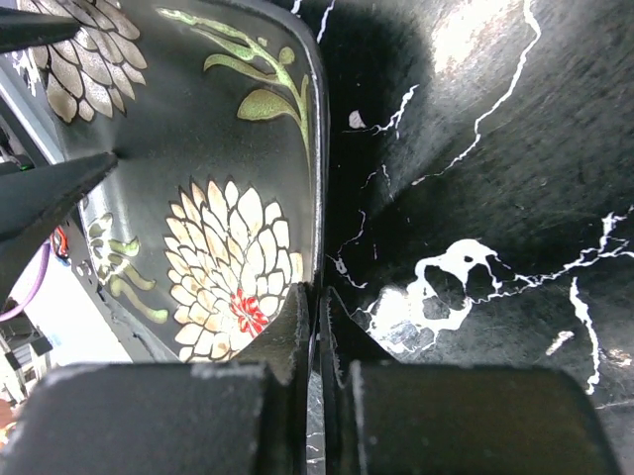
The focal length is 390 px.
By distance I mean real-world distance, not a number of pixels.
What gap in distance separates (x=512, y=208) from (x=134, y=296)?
0.218m

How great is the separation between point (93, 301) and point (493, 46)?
0.410 metres

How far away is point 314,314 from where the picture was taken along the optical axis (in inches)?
4.26

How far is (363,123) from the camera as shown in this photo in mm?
125

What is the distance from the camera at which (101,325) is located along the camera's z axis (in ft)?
1.331

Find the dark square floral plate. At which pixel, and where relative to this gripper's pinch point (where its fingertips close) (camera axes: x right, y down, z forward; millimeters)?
(199,130), offset (-49, -66, 12)

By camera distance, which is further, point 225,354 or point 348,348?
point 225,354

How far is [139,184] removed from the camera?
20.2 centimetres

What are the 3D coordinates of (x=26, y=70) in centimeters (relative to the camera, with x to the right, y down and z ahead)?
(-22.1, -12.8, 28.7)

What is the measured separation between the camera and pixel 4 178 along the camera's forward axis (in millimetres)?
194

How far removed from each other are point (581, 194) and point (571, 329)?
0.129 feet

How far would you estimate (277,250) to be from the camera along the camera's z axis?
0.527ft

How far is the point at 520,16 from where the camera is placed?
89 millimetres

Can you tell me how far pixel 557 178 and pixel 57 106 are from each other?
227mm

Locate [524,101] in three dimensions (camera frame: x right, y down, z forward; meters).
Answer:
(0.050, -0.035, 0.095)

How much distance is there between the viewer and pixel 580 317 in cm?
10.6

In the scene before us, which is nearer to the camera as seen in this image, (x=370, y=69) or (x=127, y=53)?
(x=370, y=69)

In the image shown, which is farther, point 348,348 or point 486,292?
point 486,292
